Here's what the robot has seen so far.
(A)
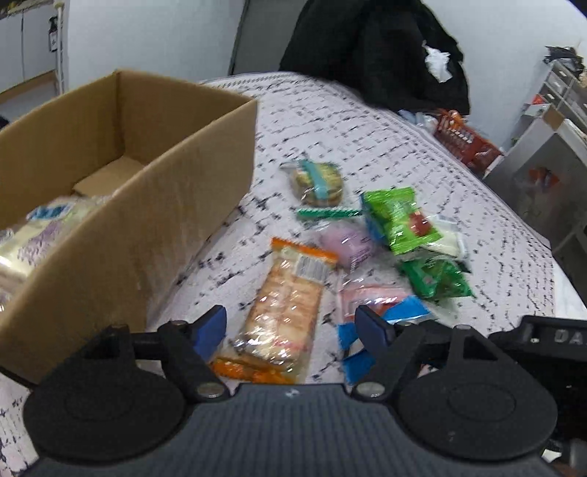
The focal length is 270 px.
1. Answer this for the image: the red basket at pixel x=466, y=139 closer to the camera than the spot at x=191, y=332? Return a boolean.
False
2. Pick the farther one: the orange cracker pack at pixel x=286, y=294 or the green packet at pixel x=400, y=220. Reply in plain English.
The green packet is the farther one.
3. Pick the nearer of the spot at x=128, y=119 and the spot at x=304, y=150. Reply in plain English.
I'd say the spot at x=128, y=119.
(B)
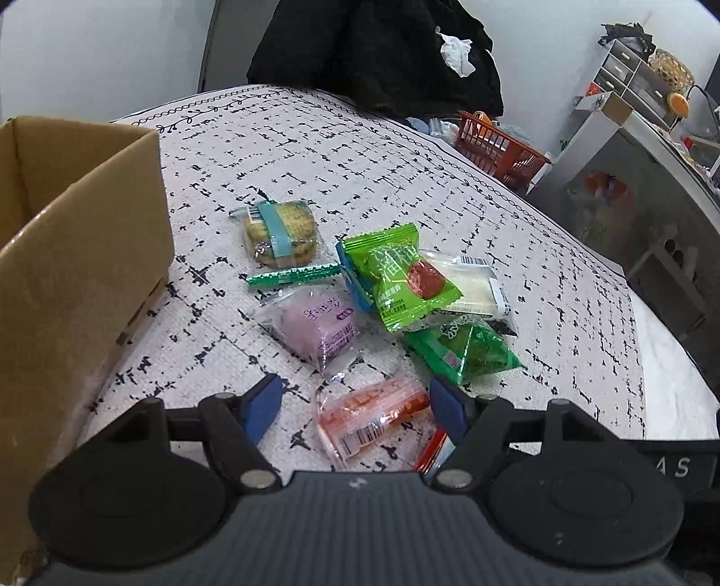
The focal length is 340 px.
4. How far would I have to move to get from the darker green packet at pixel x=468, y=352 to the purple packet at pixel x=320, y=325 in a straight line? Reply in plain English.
The distance is about 75 mm.
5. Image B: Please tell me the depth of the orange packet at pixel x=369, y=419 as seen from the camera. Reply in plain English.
Somewhere near 139 mm.
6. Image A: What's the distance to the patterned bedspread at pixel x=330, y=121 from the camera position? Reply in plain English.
Around 360 mm.
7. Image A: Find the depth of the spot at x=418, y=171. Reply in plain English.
Roughly 339 mm.
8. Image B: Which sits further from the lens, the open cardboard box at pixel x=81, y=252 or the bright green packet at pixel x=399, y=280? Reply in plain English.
The bright green packet is deeper.
